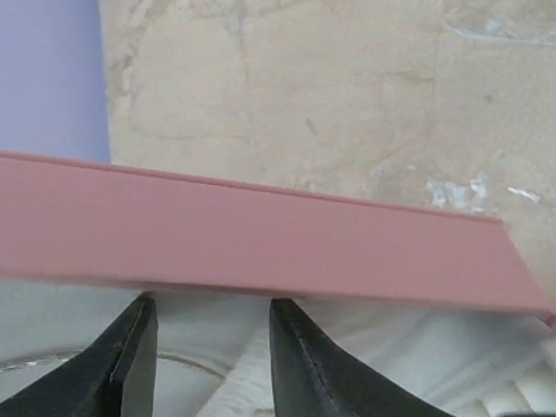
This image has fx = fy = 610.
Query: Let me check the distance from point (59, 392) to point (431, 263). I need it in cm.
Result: 9.9cm
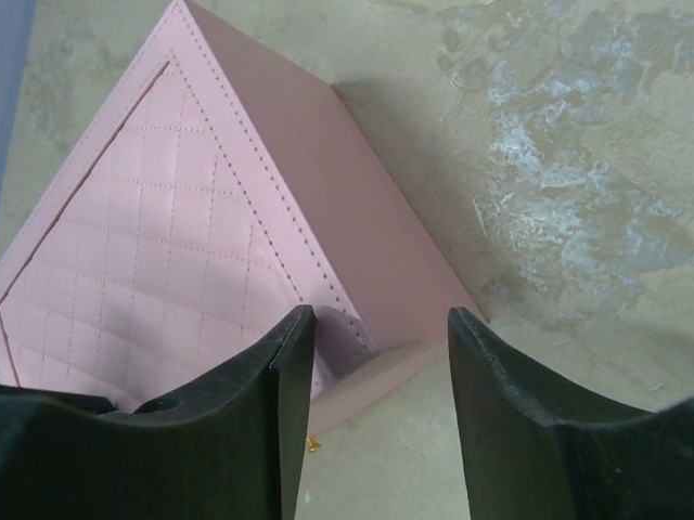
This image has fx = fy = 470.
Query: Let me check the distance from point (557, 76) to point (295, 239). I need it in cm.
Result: 14.9cm
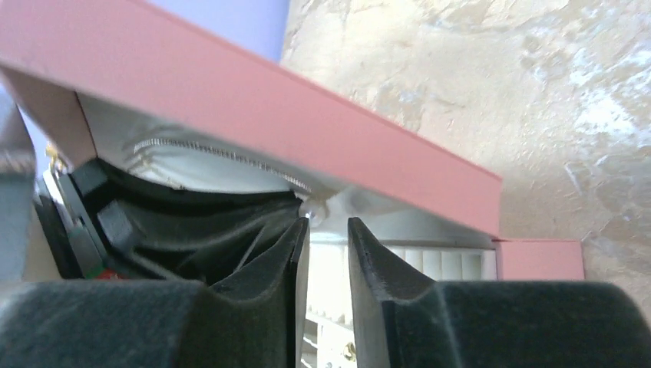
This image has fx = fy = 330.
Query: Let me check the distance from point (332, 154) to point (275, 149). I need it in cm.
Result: 2.1cm
